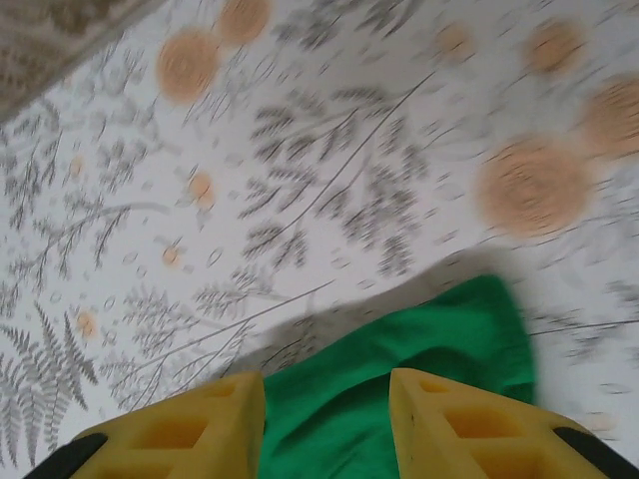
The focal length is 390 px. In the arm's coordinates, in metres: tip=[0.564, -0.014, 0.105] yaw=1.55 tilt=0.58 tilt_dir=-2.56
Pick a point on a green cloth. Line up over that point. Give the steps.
Green cloth: pixel (326, 429)
Where the gripper would land: (388, 328)
Offset right in the image ≈ -0.027 m
Offset up in the image ≈ -0.045 m
Image right, in the arm's axes = (cos(yaw), sin(yaw)) = (cos(1.55), sin(1.55)) = (0.021, 1.000)
Image up, in the arm's axes = (-sin(yaw), cos(yaw)) = (-1.000, 0.021)
Move = offset right × image right + offset up × image up = -0.027 × (0.021, 1.000) + (-0.045) × (-1.000, 0.021) = (0.044, -0.028) m
New position = tip + move = (0.564, -0.014) + (0.044, -0.028) = (0.608, -0.042) m
Length of the move = √(0.044² + (-0.028)²) = 0.052 m
Already lined up (within 0.02 m)? 0.052 ≥ 0.02, so no
